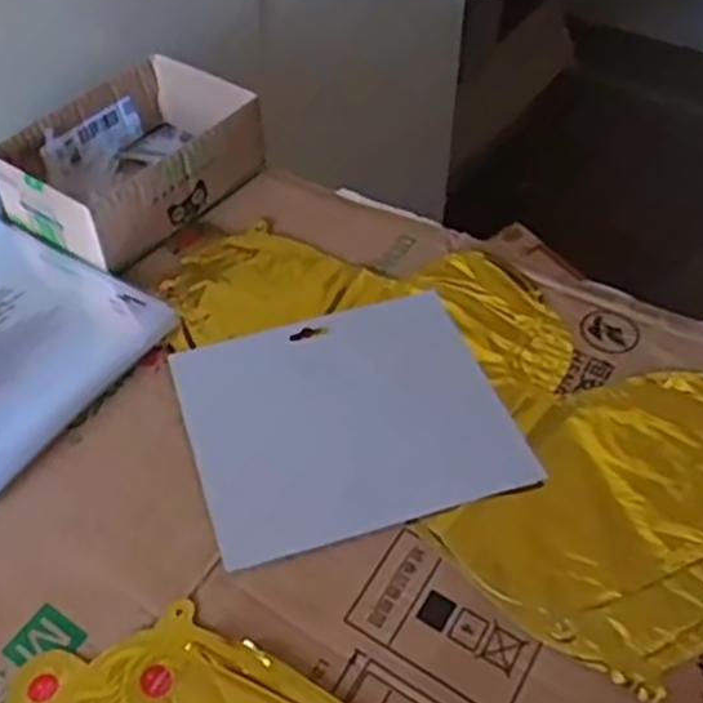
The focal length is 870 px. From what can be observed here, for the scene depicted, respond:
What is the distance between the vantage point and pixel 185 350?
0.597 meters

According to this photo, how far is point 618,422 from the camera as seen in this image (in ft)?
1.885

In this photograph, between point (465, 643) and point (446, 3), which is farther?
point (446, 3)

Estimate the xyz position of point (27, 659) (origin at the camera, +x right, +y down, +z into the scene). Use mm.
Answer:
(-170, 162, 457)

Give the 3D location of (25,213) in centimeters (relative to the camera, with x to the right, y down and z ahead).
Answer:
(-25.4, -10.7, 65.5)

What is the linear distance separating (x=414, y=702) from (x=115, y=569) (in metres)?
0.177

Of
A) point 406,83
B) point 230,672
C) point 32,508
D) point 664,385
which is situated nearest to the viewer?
point 230,672

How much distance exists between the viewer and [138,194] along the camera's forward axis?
0.621 meters

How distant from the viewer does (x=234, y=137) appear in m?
0.708

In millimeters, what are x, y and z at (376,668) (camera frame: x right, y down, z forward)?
(11, 162, 464)

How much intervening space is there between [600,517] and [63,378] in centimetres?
34.6

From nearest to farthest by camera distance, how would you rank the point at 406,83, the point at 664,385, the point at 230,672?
the point at 230,672, the point at 664,385, the point at 406,83

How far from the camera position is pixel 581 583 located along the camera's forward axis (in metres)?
0.503

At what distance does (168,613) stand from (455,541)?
0.540 ft

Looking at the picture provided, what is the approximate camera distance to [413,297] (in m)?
0.625

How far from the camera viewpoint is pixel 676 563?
51.5cm

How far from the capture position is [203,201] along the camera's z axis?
692mm

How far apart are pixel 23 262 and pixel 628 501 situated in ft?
1.496

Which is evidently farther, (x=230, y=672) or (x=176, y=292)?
(x=176, y=292)

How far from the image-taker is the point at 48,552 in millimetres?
505

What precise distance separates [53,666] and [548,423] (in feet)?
1.062

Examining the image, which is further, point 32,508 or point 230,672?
point 32,508

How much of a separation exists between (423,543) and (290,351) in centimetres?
16.8
